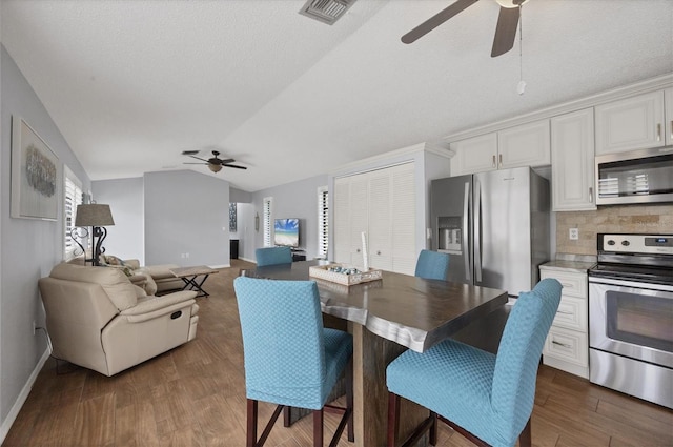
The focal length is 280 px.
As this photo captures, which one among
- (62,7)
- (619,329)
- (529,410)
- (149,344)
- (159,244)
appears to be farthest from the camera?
(159,244)

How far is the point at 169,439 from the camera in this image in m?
1.63

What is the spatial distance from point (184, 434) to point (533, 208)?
3095mm

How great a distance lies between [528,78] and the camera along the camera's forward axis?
237 cm

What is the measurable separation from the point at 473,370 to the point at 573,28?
2.29 m

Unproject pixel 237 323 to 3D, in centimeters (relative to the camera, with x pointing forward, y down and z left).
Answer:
(353, 125, 125)

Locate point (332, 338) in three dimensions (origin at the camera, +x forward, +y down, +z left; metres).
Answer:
(1.54, 0.63, 0.02)

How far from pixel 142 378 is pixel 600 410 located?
3367mm

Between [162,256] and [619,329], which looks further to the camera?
[162,256]

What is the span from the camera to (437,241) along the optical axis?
10.3 feet

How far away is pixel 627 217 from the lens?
2436 millimetres

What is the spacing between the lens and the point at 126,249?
7613mm

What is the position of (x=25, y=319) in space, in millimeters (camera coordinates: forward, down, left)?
(2064, 701, 2277)

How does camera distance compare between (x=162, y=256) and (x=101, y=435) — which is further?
(x=162, y=256)

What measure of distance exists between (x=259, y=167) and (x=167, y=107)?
3365mm

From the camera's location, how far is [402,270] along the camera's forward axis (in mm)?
3539

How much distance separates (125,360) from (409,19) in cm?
341

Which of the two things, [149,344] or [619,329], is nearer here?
[619,329]

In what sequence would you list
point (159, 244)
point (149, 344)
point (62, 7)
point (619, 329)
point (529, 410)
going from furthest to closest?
point (159, 244)
point (149, 344)
point (619, 329)
point (62, 7)
point (529, 410)

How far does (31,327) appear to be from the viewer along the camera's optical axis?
220 centimetres

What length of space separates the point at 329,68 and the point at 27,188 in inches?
103

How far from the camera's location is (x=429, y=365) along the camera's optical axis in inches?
47.6

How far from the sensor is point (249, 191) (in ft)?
31.0
